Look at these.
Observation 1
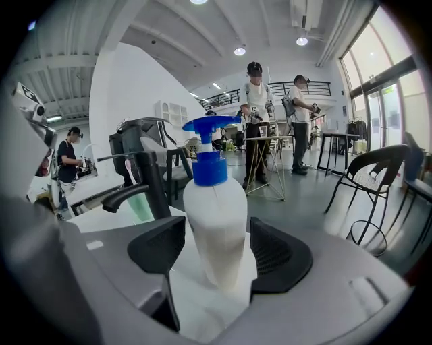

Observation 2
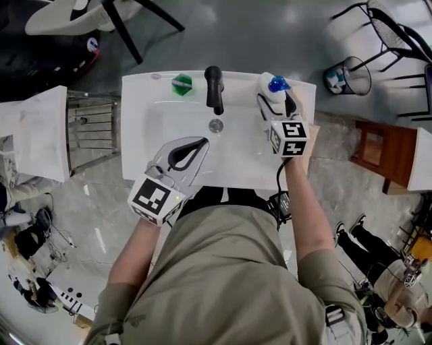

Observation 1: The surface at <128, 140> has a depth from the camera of 968 mm.
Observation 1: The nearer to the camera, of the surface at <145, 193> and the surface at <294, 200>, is the surface at <145, 193>.
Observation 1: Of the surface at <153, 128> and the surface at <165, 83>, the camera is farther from the surface at <165, 83>.
